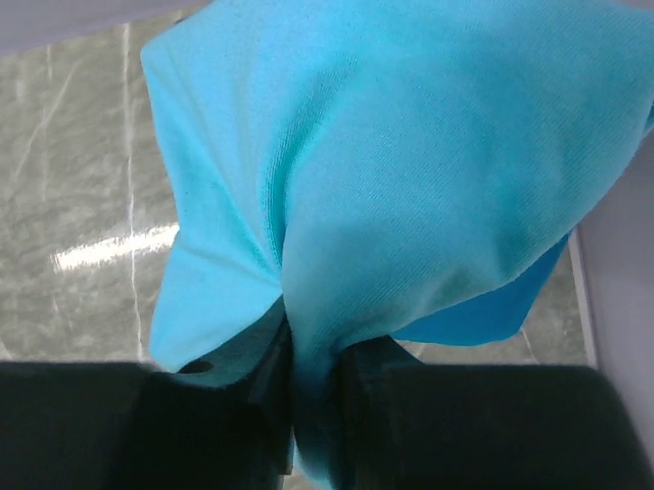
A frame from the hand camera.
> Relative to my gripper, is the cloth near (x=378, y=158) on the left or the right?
right
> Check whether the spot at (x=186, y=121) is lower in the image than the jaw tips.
no
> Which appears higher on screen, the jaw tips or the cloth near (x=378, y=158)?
the cloth near (x=378, y=158)
